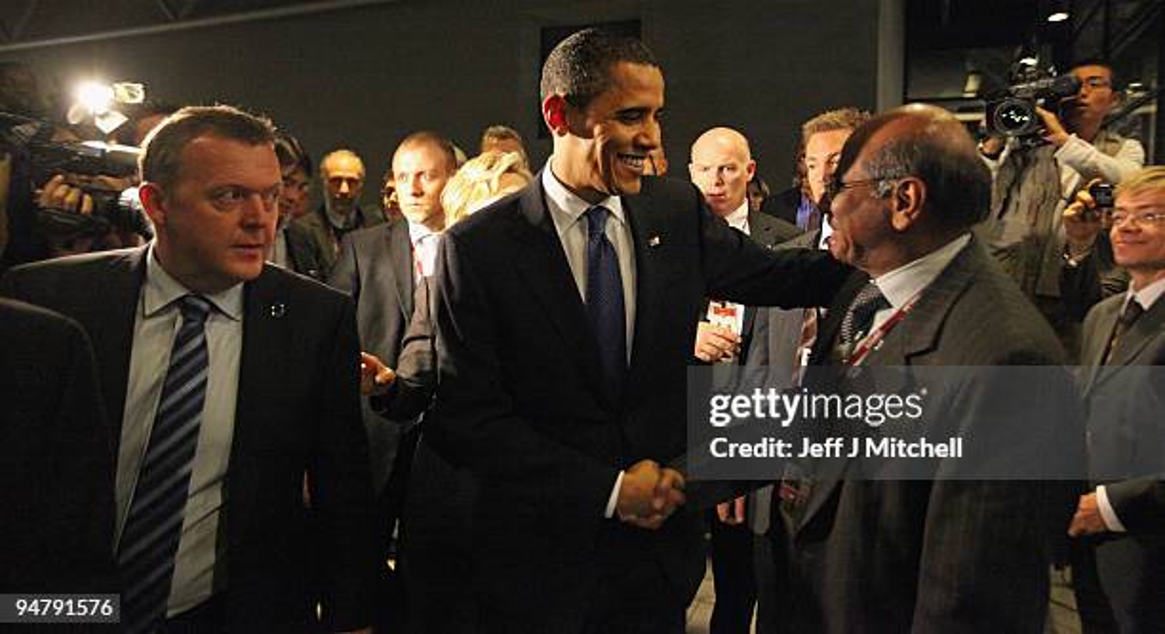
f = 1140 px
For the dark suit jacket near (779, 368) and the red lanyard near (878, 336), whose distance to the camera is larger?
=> The dark suit jacket
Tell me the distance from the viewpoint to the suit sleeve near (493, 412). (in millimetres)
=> ~1629 mm
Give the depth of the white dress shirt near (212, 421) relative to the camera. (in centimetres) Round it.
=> ~157 cm
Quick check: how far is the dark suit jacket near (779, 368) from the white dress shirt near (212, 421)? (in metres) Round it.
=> ~1.01 m
